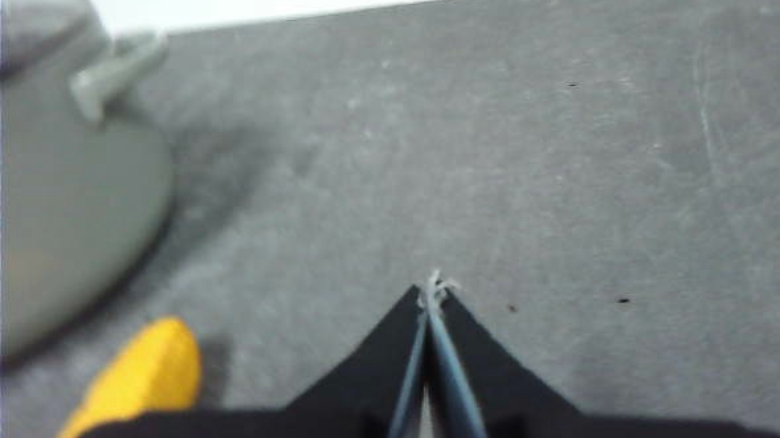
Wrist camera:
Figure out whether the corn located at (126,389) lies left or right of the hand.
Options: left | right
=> left
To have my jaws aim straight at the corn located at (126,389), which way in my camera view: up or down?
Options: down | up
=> down
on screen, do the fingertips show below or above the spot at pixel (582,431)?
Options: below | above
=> above
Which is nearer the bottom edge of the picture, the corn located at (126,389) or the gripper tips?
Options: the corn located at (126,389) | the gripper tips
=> the corn located at (126,389)
